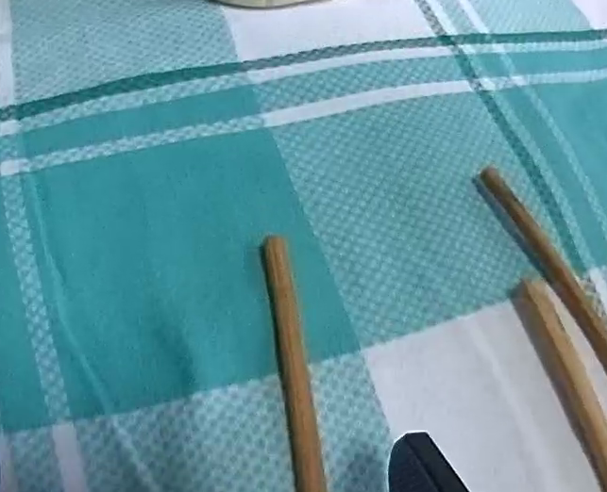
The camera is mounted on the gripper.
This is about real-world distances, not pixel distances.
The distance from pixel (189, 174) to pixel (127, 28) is 6 centimeters.
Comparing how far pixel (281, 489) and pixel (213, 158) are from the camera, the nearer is pixel (281, 489).
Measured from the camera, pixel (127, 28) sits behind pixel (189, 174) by 2 centimeters.
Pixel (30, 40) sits 17 centimeters from the camera.
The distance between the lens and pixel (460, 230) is 16 centimeters.
